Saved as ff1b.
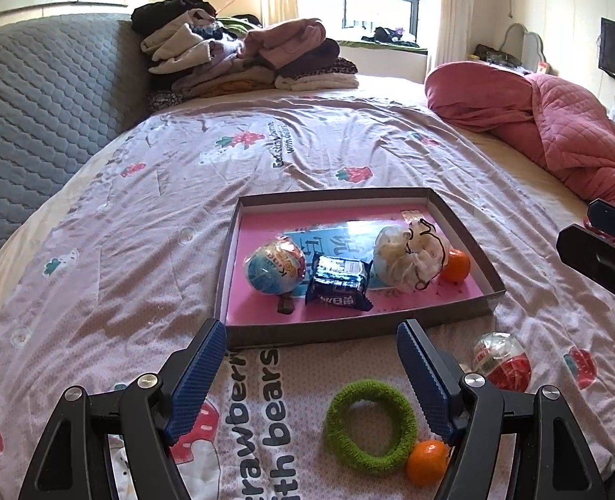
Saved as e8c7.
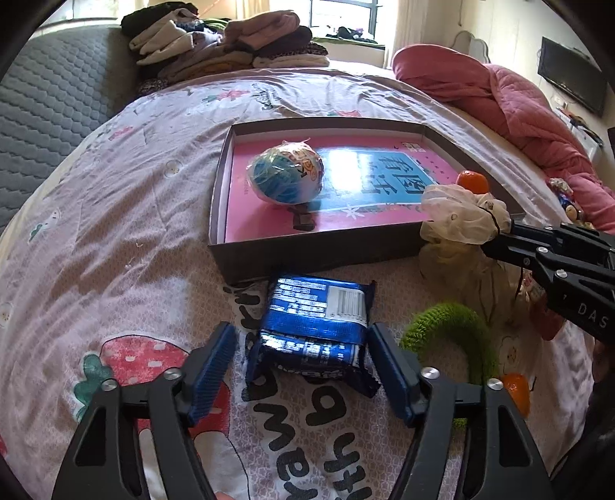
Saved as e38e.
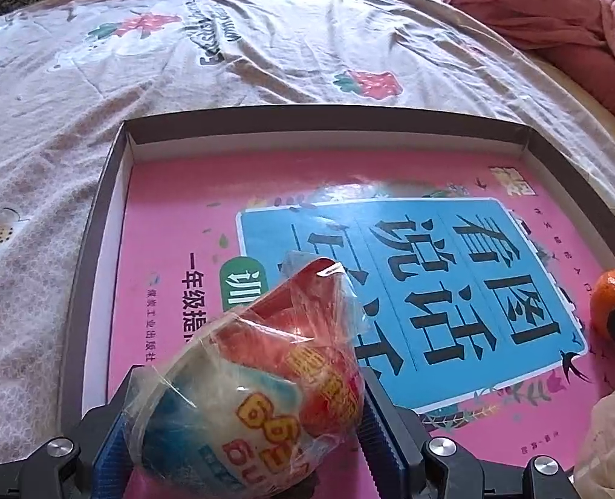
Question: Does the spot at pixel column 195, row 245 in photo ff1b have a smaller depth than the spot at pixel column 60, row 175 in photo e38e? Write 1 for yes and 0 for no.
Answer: 0

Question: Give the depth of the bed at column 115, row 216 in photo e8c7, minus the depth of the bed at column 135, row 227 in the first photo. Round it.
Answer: -21 cm

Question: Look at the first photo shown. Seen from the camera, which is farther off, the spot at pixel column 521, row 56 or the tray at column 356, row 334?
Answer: The spot at pixel column 521, row 56

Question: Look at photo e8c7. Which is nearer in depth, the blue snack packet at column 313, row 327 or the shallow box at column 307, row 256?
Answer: The blue snack packet

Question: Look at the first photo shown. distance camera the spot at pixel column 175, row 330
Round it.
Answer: ~27 cm

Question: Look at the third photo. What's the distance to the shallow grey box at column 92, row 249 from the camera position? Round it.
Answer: ~13 cm

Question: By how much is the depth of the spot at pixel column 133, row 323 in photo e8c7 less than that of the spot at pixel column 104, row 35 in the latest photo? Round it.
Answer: 21 cm

